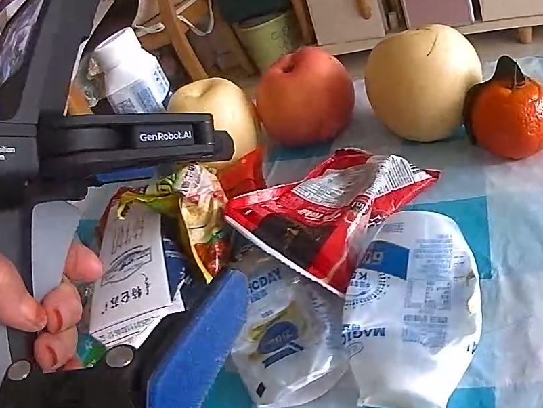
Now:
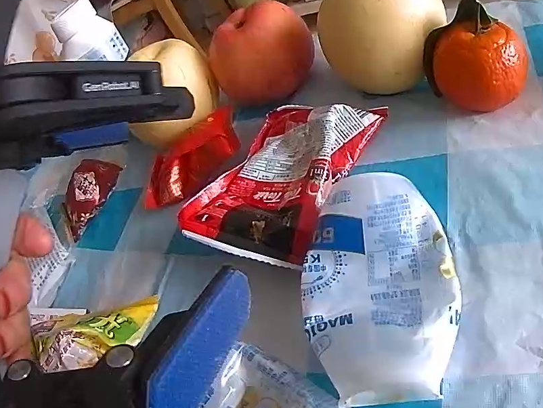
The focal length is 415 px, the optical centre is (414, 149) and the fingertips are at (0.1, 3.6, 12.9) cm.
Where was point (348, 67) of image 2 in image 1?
[392, 116]
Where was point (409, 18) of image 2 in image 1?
[453, 74]
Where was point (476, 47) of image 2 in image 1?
[513, 101]
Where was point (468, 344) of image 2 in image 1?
[514, 357]
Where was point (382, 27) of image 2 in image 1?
[428, 81]
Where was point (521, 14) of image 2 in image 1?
out of view
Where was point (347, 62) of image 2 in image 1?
[392, 112]
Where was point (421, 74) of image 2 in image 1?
[459, 124]
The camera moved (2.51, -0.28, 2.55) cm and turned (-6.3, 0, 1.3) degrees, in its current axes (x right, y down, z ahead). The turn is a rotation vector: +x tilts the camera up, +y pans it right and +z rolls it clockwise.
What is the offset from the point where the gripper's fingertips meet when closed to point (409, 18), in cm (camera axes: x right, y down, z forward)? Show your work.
In image 1: (453, 74)
Lens distortion: small
With the camera's turn undone = (453, 74) rotated by (6.3, 0, -1.3) degrees = (452, 25)
Disparity in x = 452 - 409 = 43 px
Pixels from centre = 452 - 414 = 38 px
Depth = (focal length · move right - pixels from centre · move ahead) / disparity = (415 · 2.51 - 38 · 2.55) / 43 = (1041.65 - 96.9) / 43 = 944.75 / 43 = 22.0 cm
Right of the camera ≈ -0.2 cm
Down from the camera ≈ -7.2 cm
From the fingertips = (right, down, depth) - fingertips = (-0.2, -7.2, 22.0) - (0.1, 3.6, 12.9) = (-0.3, -10.8, 9.1) cm
Would closing now pinch that exact spot? no
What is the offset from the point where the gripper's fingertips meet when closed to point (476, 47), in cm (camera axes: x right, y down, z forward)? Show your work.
In image 1: (513, 101)
Lens distortion: small
With the camera's turn undone = (513, 101) rotated by (6.3, 0, -1.3) degrees = (513, 52)
Disparity in x = 513 - 476 = 37 px
Pixels from centre = 513 - 414 = 99 px
Depth = (focal length · move right - pixels from centre · move ahead) / disparity = (415 · 2.51 - 99 · 2.55) / 37 = (1041.65 - 252.45) / 37 = 789.2 / 37 = 21.3 cm
Right of the camera ≈ 3.3 cm
Down from the camera ≈ -5.4 cm
From the fingertips = (right, down, depth) - fingertips = (3.3, -5.4, 21.3) - (0.1, 3.6, 12.9) = (3.2, -9.0, 8.4) cm
Would closing now pinch that exact spot? no
